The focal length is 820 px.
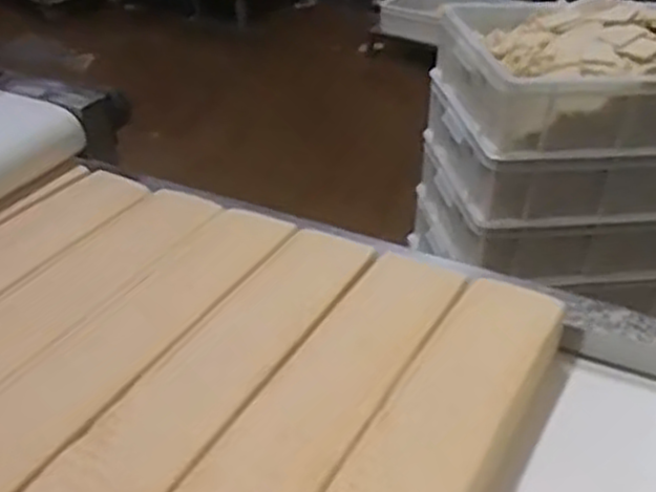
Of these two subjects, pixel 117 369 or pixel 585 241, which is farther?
pixel 585 241

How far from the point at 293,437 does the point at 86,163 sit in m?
0.429

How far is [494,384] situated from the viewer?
55.0 cm

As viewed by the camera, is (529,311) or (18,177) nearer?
(529,311)

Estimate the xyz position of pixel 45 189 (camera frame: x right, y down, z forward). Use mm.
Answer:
(-266, -53, 775)

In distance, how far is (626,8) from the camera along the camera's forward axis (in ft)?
4.825

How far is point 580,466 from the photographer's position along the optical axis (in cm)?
61.5

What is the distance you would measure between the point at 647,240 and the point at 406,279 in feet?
3.149

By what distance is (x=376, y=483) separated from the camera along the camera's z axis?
1.586 ft

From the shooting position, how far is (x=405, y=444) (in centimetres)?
50.8

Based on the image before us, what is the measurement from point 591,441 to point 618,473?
0.099 ft

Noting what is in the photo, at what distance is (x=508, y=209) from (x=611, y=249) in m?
0.225

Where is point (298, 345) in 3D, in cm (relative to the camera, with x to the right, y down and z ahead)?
(-2.1, 7.2, 58.5)

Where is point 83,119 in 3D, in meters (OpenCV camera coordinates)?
(-0.240, -0.125, 0.809)

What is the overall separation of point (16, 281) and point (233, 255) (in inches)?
6.86

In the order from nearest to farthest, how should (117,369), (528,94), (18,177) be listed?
(117,369) < (18,177) < (528,94)

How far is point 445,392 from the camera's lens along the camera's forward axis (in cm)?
54.4

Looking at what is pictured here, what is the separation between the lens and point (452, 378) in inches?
21.90

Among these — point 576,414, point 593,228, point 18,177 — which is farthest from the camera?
point 593,228

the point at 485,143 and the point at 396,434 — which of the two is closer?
the point at 396,434

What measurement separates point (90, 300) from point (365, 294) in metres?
0.213

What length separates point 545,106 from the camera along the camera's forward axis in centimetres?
129.2

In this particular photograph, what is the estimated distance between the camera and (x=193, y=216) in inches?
28.60
